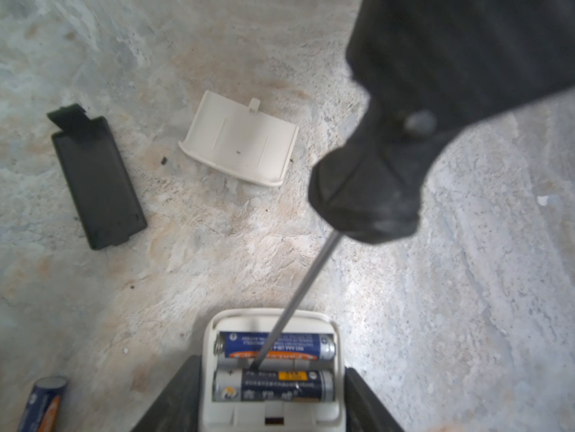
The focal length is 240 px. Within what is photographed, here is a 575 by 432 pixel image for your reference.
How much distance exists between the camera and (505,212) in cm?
13.9

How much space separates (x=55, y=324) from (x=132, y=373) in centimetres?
3.6

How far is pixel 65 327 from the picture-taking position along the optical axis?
0.285ft

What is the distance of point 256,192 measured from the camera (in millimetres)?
115

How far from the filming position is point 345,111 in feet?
0.442

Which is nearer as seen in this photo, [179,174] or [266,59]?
[179,174]

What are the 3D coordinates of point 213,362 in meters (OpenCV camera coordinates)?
(-0.027, 0.050, 0.083)

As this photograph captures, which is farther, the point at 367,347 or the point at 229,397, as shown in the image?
the point at 367,347

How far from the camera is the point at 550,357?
0.410 ft

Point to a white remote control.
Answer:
[267,316]

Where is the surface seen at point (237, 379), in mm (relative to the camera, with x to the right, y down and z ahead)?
(-18, 55, 82)

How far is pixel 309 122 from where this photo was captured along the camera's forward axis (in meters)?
0.129

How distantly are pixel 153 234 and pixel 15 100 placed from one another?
0.088 m

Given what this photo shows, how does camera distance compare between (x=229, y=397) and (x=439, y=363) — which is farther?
(x=439, y=363)

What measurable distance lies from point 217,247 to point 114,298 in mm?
46

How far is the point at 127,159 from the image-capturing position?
0.107 meters

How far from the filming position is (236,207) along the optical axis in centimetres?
11.1

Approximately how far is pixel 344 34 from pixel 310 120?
0.184 ft
